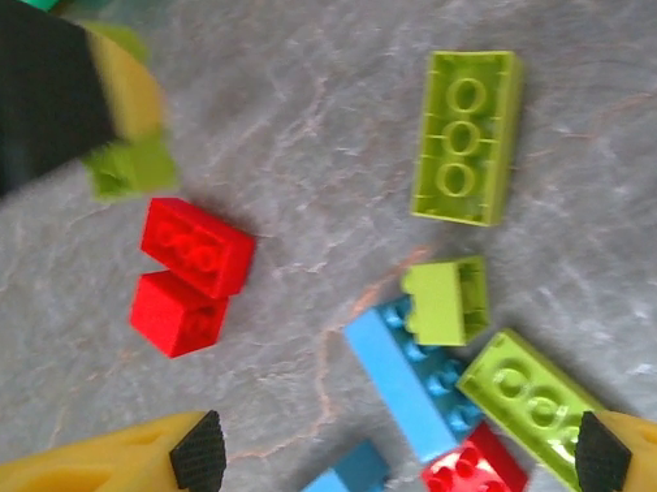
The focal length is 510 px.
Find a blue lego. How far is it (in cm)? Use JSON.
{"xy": [415, 376], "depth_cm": 20.1}
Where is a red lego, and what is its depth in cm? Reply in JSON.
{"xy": [476, 482], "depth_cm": 20.6}
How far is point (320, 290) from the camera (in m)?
0.258
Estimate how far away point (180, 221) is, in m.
0.275
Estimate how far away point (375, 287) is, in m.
0.243
